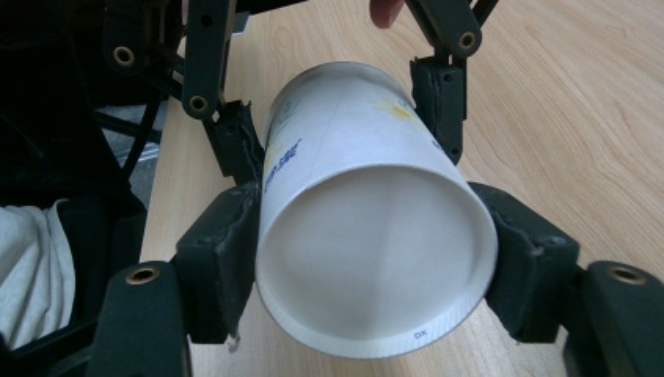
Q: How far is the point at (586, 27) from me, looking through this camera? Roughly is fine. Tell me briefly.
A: About 299mm from the camera.
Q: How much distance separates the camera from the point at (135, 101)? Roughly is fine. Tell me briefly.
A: Somewhere near 1292mm.
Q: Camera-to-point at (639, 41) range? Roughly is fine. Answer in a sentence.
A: That's 277mm.
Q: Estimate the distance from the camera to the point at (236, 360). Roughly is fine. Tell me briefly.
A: About 181mm from the camera.
